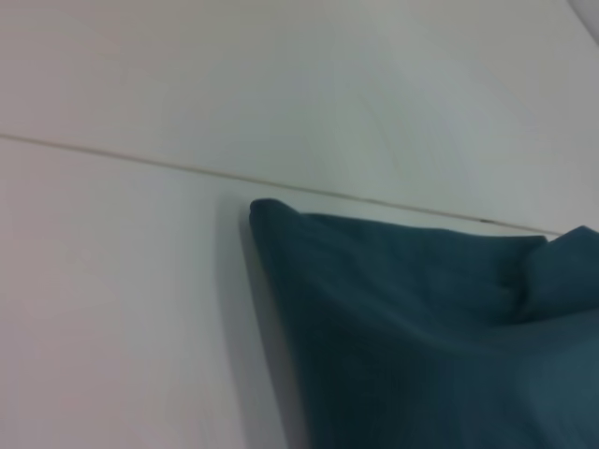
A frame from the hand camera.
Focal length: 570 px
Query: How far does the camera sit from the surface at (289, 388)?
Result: 25.4 centimeters.
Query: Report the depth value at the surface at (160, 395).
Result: 22.3 centimeters.
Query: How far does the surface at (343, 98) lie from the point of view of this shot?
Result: 40.7 centimeters.
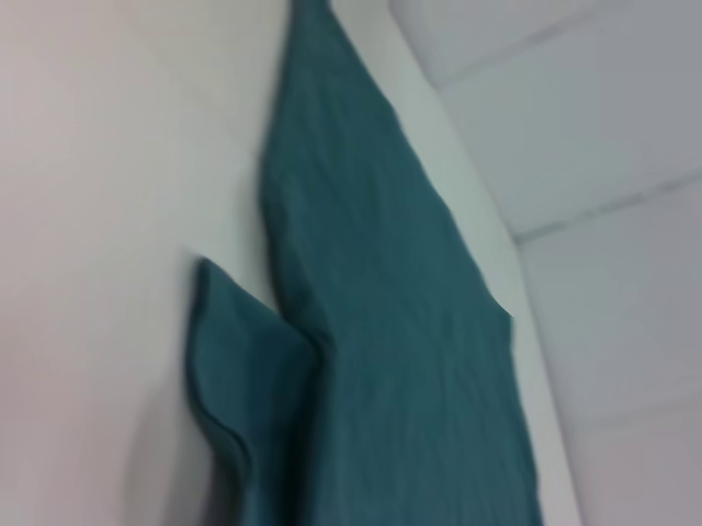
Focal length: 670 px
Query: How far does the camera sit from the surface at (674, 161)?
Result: 105.2 centimeters.
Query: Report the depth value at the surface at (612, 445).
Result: 92.7 centimeters.
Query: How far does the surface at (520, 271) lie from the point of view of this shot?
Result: 115.1 centimeters.
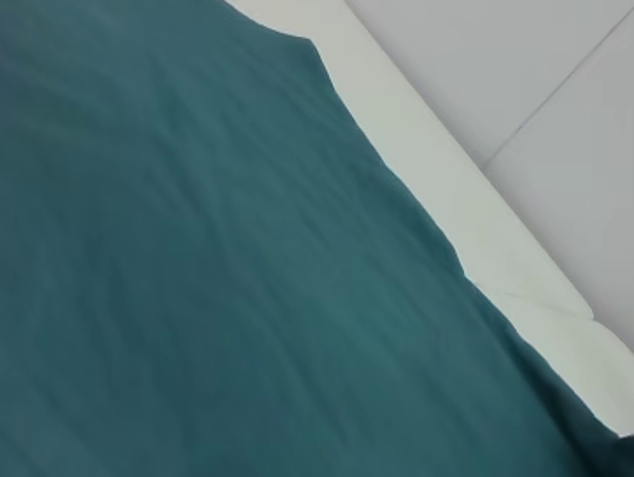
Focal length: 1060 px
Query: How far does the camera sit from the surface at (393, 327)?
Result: 53.6 centimeters.
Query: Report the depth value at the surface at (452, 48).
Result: 99.4 centimeters.
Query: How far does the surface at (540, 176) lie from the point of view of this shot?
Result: 92.4 centimeters.
